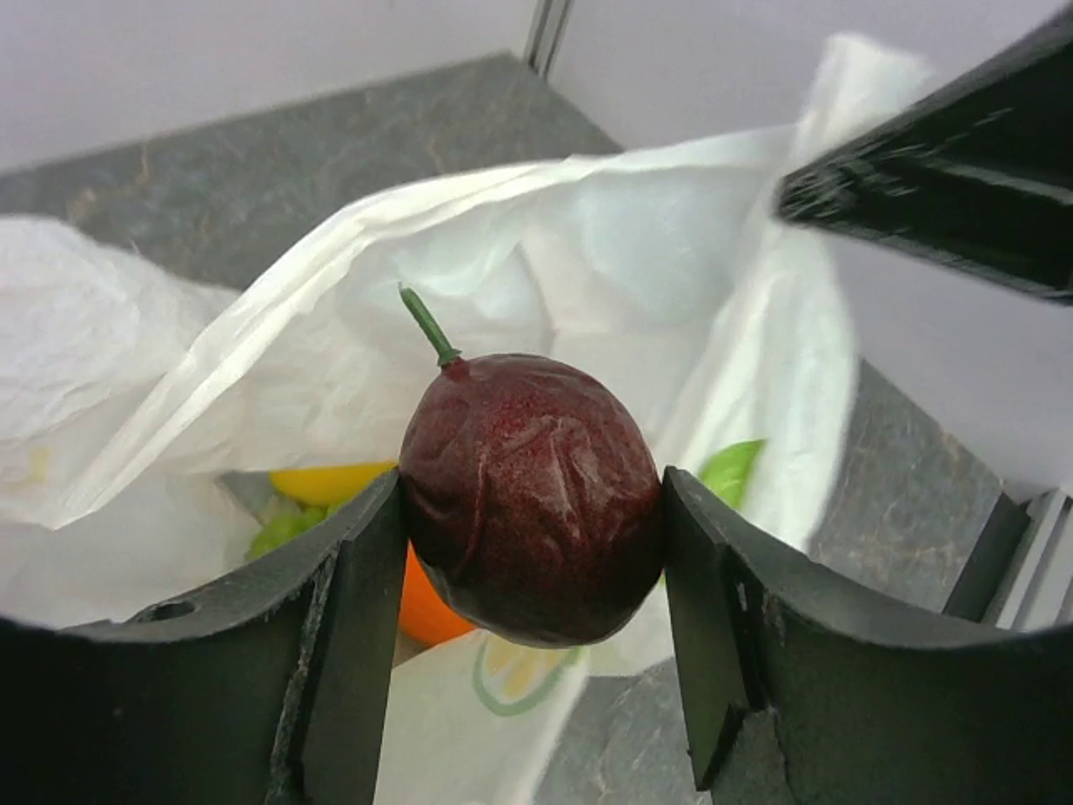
(1) If the image were mirrored left-to-right, which side would the yellow fruit located at (319, 485) be on relative to the small dark brown-red fruit located at (533, 515), right or left?
Solution: right
(2) In a nearest-first ordering of the small dark brown-red fruit located at (533, 515) and the yellow fruit located at (319, 485) by distance from the camera, would placing the yellow fruit located at (319, 485) second be correct or wrong?
Solution: correct
(3) Which direction, right or left, would the yellow fruit located at (319, 485) need to go to end up on the other side of the small dark brown-red fruit located at (533, 515) as seen by the camera?
Solution: right
